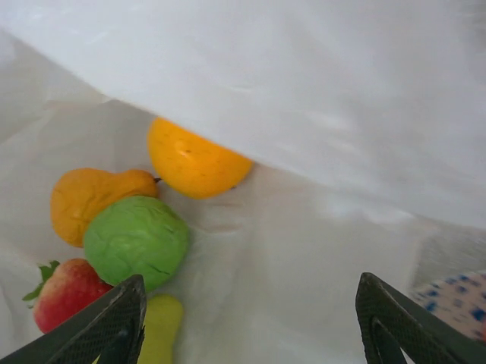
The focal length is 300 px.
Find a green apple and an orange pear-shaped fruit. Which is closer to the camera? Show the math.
Green apple: at (137, 239), depth ≈ 19.5 cm
Orange pear-shaped fruit: at (95, 199), depth ≈ 23.1 cm
Comparison: 19.5 < 23.1
Answer: green apple
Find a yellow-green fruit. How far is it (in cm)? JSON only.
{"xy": [161, 330], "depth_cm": 19.5}
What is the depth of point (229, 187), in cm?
21.5
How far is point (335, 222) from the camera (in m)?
0.204
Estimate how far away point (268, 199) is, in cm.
23.2
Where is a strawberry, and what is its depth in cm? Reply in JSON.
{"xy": [64, 294], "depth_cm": 20.4}
